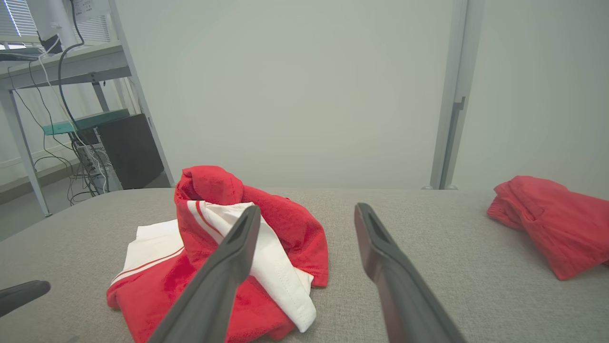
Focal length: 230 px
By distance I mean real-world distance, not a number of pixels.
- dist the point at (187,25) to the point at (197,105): 8.9 in
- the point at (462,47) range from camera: 22.5 in
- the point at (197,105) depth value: 30.9 in
